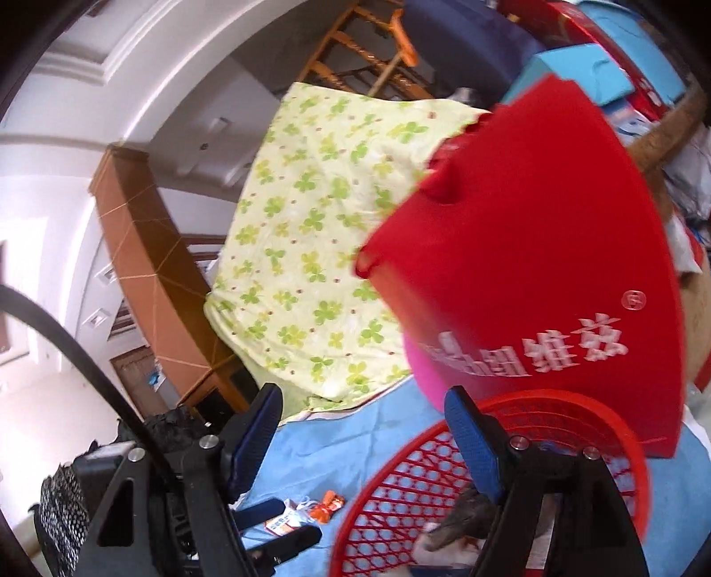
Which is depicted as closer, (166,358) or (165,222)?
(166,358)

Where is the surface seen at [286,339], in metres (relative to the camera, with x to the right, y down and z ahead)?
(-0.327, 0.117, 1.179)

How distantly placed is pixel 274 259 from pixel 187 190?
2166 mm

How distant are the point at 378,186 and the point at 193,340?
3.508ft

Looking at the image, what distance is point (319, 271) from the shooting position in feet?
3.700

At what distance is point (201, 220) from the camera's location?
118.39 inches

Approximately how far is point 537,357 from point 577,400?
0.048 metres

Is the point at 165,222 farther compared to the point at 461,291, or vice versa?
the point at 165,222

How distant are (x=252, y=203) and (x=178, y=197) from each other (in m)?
1.940

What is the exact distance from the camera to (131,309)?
119.6 cm

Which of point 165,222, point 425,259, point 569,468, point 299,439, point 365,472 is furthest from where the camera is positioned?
point 165,222

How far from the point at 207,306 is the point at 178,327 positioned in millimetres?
212

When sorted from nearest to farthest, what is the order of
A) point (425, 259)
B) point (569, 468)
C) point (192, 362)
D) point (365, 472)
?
point (569, 468), point (425, 259), point (365, 472), point (192, 362)

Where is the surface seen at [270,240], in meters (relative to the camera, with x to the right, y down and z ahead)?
(-0.411, -0.333, 1.174)

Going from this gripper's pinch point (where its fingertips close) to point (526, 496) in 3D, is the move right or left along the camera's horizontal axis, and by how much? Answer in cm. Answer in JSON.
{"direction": "right", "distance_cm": 4.3}

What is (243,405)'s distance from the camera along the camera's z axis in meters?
1.155

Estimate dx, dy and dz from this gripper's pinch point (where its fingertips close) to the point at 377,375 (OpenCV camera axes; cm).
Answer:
(5.8, 18.5, 81.7)

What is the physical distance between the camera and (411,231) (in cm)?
18.9

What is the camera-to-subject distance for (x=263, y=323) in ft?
3.970

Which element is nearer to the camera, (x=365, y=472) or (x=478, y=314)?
(x=478, y=314)

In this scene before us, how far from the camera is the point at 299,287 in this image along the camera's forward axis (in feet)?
3.809

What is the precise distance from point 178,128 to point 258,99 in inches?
35.51

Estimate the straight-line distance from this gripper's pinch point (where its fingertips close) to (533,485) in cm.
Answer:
9.0

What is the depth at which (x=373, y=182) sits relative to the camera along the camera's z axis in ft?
2.224

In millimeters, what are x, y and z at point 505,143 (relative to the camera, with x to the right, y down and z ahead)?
(77, -90, 109)

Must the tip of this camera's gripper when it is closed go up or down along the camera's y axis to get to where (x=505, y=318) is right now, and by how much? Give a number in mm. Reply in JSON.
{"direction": "up", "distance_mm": 33}

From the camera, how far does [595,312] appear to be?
123mm
